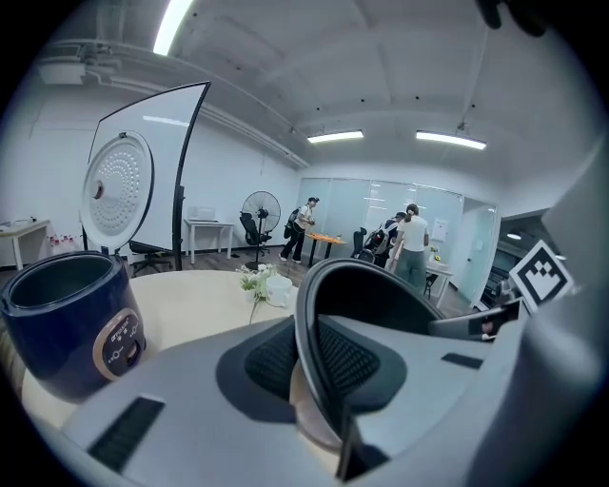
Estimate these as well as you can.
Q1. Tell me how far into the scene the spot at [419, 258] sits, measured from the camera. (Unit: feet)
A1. Approx. 5.1 feet.

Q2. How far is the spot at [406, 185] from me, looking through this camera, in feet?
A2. Approx. 9.1 feet.

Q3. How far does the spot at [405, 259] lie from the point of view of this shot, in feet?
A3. Approx. 5.5 feet.

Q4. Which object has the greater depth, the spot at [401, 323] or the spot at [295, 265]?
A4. The spot at [295, 265].

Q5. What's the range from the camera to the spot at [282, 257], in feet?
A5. Approx. 11.3 feet.

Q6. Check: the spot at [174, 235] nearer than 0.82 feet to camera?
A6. No.

